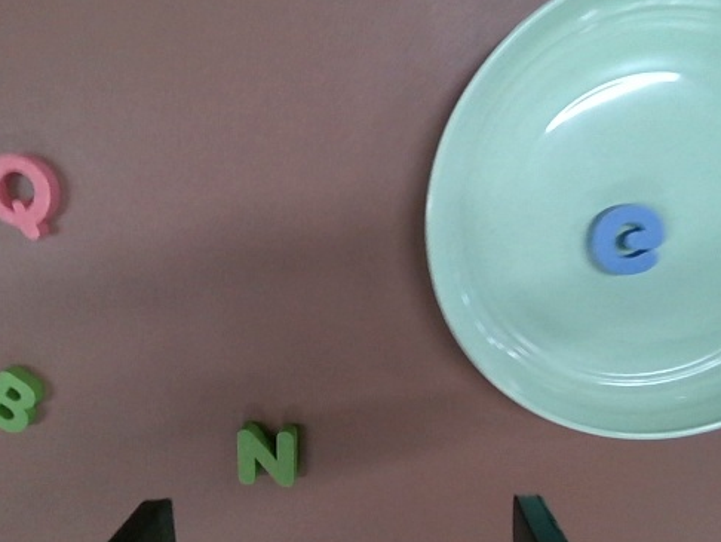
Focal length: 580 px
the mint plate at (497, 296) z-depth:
0.26 m.
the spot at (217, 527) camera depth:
0.31 m.
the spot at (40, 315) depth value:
0.29 m.
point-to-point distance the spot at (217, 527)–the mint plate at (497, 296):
0.20 m.
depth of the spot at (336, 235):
0.27 m.
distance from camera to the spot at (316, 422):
0.29 m.
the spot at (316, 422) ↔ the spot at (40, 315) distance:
0.15 m.
